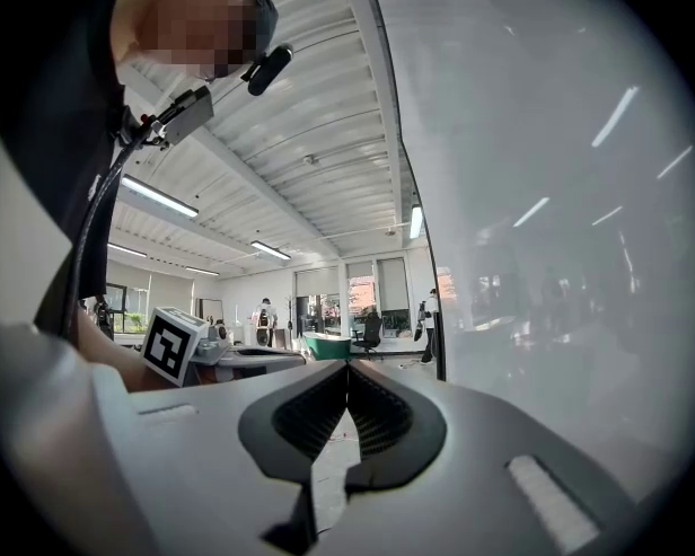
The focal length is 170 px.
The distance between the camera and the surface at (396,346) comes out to 360 cm.
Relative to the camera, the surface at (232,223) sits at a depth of 276 cm.
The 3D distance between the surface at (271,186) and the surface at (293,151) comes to 69 cm.
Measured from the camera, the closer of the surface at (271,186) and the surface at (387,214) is the surface at (271,186).
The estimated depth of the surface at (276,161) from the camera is 168 cm.
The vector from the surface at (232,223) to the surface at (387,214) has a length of 285 cm.
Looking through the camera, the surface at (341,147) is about 156 cm away.
